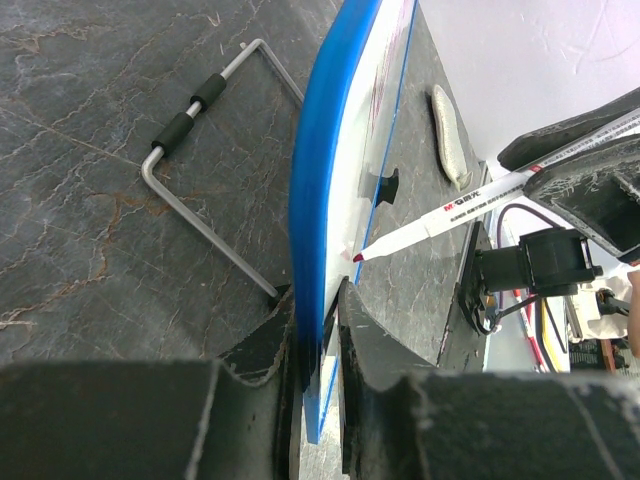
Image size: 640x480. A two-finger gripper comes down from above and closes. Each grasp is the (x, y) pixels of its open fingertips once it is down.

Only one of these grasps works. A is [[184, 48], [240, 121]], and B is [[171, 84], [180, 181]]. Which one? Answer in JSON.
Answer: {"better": "A", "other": "slips"}

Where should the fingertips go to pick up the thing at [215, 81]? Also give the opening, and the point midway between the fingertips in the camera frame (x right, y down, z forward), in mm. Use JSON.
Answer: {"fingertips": [[138, 78], [221, 157]], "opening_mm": 57, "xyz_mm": [-77, -65, 211]}

